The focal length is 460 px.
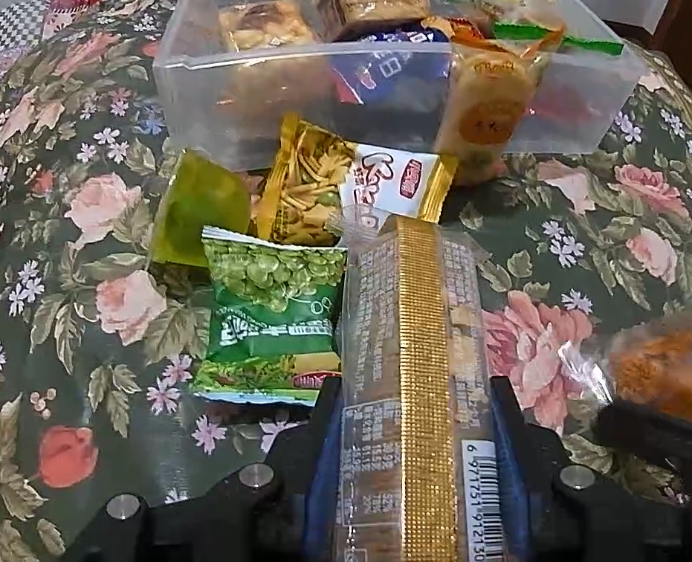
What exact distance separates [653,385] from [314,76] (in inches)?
7.26

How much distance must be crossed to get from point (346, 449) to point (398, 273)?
0.150ft

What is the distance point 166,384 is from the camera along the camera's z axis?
0.519 feet

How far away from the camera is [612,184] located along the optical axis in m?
0.24

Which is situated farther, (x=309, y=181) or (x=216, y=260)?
(x=309, y=181)

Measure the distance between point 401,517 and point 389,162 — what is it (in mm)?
150

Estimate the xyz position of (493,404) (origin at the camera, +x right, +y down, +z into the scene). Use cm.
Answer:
(3.4, 2.9, 10.0)

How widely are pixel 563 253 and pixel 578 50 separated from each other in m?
0.12

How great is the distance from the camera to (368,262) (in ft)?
0.42

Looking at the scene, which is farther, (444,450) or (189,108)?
(189,108)

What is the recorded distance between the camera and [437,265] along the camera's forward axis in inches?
4.74

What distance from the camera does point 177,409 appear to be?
0.500ft

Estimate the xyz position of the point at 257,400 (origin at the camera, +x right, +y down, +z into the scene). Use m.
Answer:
(-0.030, 0.038, 0.144)

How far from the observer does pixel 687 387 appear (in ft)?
0.42

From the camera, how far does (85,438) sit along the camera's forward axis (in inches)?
5.65

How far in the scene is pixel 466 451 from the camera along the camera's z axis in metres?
0.09

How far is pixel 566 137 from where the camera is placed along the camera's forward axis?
241 millimetres

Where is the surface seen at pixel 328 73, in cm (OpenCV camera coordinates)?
(-1.0, -8.8, 18.2)

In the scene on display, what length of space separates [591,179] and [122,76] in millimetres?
315

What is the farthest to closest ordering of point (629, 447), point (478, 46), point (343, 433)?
point (478, 46) > point (629, 447) > point (343, 433)

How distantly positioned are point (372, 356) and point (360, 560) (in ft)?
0.15

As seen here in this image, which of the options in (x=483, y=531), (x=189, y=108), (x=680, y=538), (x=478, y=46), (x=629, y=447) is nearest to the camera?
(x=680, y=538)

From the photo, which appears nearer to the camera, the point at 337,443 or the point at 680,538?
the point at 680,538
